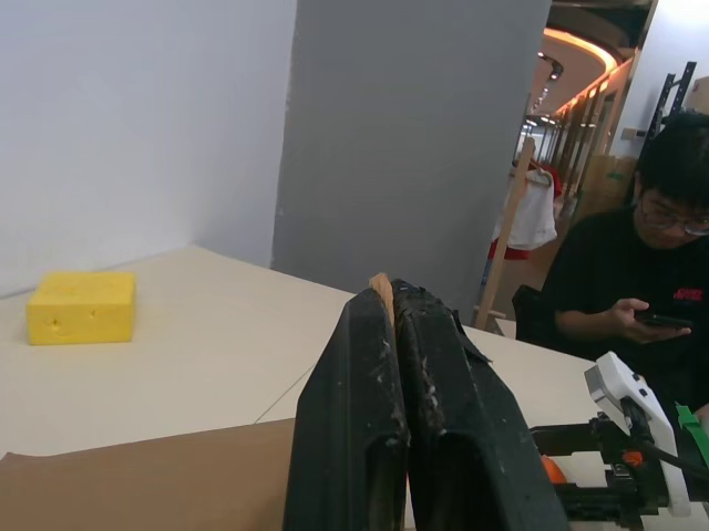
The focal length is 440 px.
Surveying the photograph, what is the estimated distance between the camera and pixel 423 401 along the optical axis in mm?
60

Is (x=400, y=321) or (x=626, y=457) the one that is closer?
(x=400, y=321)

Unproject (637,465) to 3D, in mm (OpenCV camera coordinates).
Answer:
(176, 126, 274)

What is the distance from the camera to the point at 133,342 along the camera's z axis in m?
0.49

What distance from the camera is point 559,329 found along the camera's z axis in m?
0.92

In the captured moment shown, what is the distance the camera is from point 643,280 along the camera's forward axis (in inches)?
35.12

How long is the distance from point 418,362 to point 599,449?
0.30 m

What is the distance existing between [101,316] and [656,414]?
51.5cm

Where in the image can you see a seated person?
[648, 278]

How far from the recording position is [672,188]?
83.2 cm

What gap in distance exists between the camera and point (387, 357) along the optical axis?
0.07m

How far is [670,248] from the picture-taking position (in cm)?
88.4

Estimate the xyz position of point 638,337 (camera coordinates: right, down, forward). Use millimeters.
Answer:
(554, 140, 862)

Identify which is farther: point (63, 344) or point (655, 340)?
point (655, 340)

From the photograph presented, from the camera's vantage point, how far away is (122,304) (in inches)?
18.97

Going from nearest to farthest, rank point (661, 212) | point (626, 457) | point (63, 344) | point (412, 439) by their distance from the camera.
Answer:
1. point (412, 439)
2. point (626, 457)
3. point (63, 344)
4. point (661, 212)

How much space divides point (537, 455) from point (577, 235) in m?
0.98

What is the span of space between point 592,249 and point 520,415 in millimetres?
973
